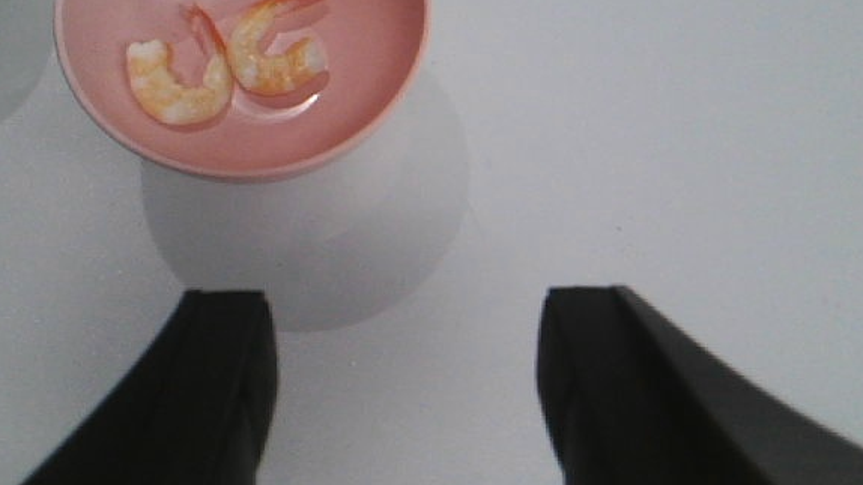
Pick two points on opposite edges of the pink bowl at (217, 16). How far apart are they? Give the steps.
Actual size ≈ 13.2 cm
Edge pixels: (56, 16), (427, 16)
Size in the image = 427 − 56 = 371 px
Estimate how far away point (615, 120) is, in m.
0.329
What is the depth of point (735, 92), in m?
0.337
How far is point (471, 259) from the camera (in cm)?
30.5
